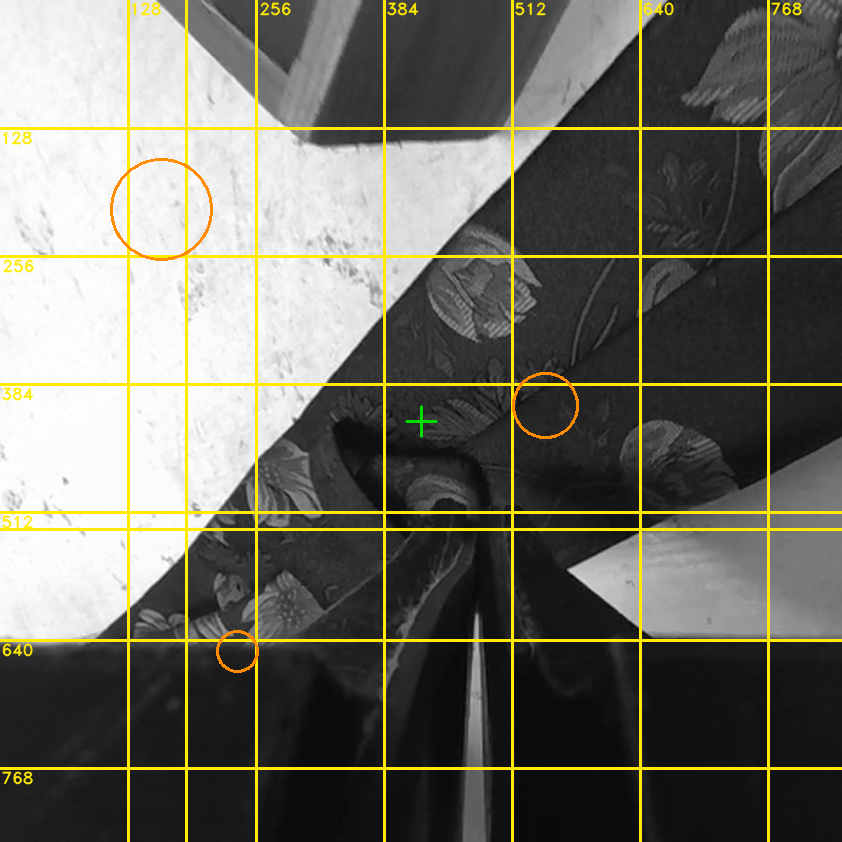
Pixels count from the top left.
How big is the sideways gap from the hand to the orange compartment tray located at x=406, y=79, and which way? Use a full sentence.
Measured left/right from the fingertips, the orange compartment tray located at x=406, y=79 sits 1.0 cm left.

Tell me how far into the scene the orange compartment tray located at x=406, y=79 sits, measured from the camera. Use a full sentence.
The depth at the orange compartment tray located at x=406, y=79 is 11.3 cm.

